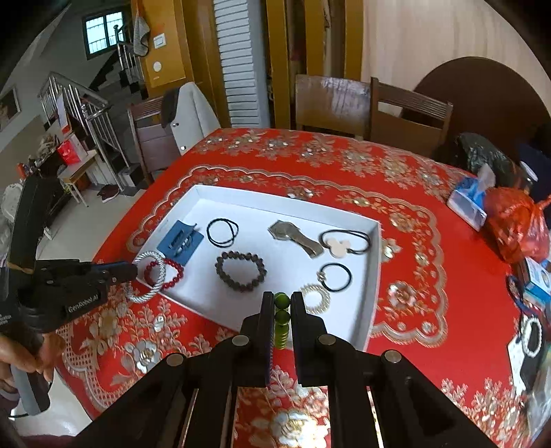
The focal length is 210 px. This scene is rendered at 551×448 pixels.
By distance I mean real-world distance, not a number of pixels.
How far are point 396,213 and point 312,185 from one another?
0.566 ft

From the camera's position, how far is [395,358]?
6.3cm

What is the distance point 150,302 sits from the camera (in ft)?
0.877

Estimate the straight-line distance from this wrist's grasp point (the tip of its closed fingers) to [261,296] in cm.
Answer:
14.4

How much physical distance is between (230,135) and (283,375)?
2.076 feet

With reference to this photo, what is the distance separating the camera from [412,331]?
223mm

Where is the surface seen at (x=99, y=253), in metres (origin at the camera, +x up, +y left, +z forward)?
(-0.018, 0.377, 0.330)

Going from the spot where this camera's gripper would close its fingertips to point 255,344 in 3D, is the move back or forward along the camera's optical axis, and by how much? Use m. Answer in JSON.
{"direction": "back", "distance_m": 0.049}

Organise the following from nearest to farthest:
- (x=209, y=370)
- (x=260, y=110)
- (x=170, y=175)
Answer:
(x=209, y=370) < (x=170, y=175) < (x=260, y=110)

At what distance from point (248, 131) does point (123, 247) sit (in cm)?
49.3

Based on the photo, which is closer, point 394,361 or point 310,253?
point 394,361

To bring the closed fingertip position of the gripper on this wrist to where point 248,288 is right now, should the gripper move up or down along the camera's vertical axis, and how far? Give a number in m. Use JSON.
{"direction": "down", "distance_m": 0.021}

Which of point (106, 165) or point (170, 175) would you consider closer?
point (170, 175)

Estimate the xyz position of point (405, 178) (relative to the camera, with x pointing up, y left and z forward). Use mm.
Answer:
(157, -302, 420)

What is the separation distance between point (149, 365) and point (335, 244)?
0.314 meters

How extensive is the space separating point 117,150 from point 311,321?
2535 millimetres

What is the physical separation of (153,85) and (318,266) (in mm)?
1354

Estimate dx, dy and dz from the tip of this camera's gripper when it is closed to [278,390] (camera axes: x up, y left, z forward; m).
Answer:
(-0.126, 0.001, 0.068)

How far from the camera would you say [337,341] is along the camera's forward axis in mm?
76

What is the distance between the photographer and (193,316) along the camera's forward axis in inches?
10.06

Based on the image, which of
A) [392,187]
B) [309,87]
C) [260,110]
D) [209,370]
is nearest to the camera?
[209,370]

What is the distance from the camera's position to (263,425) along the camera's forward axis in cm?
17.1

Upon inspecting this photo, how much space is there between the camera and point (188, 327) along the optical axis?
0.245 m

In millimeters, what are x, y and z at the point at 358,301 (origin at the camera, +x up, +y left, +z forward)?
(-74, -105, 255)

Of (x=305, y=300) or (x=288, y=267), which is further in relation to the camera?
(x=288, y=267)

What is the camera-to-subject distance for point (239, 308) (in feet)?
0.851

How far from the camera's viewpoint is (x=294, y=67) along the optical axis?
77.2 cm
